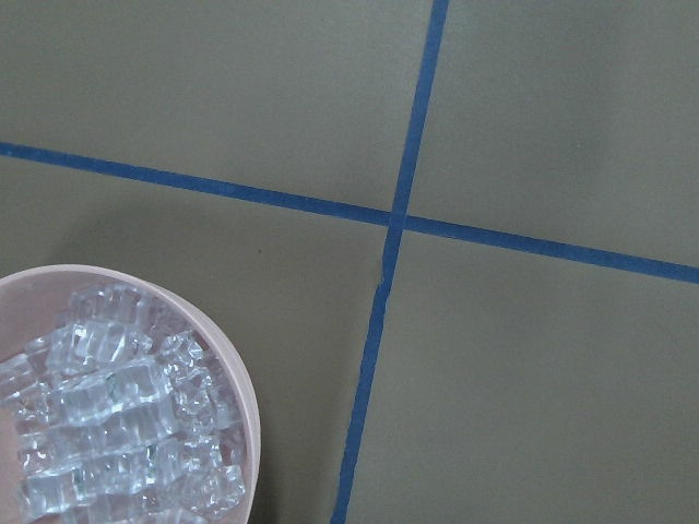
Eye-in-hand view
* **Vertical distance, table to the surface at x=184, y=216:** 0 mm
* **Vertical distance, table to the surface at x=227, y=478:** 51 mm
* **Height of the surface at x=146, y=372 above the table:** 63 mm
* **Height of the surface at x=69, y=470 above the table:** 56 mm
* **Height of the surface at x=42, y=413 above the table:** 50 mm
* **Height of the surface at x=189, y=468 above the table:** 54 mm
